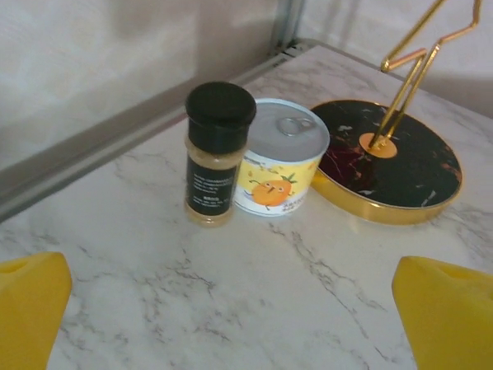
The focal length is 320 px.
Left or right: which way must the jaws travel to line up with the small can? right
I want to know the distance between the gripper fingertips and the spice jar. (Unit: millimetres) about 103 mm
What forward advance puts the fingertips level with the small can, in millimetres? about 127 mm
